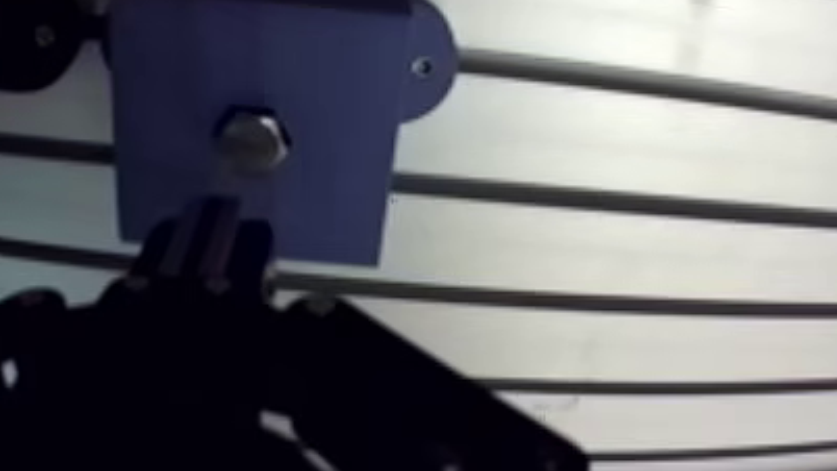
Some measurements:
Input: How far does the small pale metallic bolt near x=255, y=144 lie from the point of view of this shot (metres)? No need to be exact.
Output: 0.20
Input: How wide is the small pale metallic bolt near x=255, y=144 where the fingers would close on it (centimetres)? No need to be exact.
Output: 2
